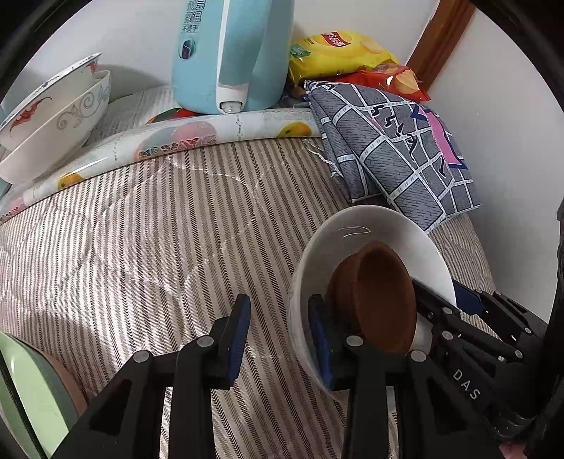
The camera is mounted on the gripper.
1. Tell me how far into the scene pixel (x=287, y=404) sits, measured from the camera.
roughly 12.0 cm
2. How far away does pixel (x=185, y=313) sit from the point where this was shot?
roughly 13.3 cm
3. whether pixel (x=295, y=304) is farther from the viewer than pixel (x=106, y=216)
no
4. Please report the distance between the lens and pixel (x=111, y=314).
roughly 11.7 cm
